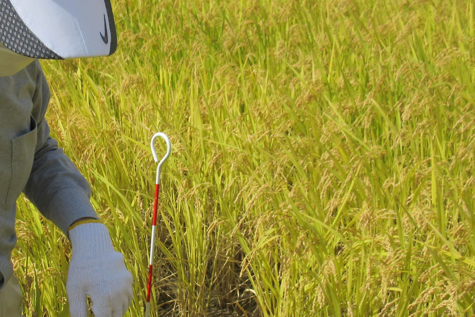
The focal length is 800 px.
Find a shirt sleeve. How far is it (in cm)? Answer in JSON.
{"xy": [55, 172], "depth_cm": 131.6}
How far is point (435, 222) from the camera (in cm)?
146.0
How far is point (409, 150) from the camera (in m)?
1.827
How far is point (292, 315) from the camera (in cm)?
145.2
